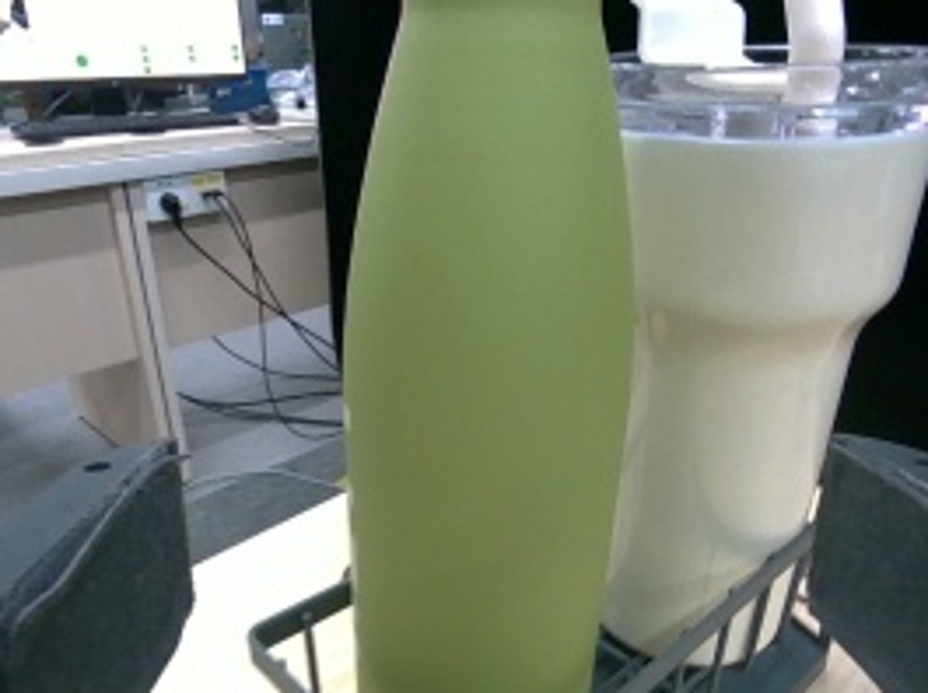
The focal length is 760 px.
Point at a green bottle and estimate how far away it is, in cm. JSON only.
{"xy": [488, 278], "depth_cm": 14.4}
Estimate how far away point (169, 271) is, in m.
1.534
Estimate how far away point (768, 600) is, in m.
0.271
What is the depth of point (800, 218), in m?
0.197
